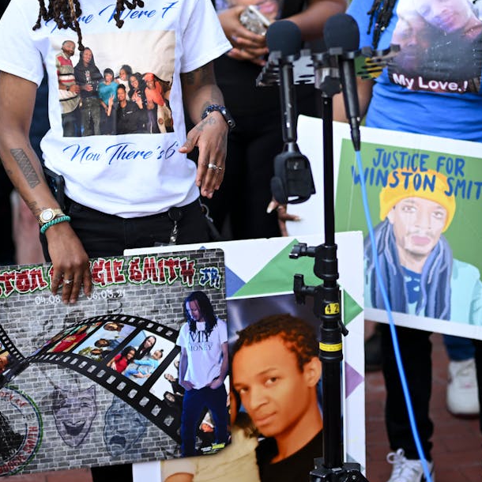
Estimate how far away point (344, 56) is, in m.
3.119
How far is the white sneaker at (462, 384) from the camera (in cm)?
475.0
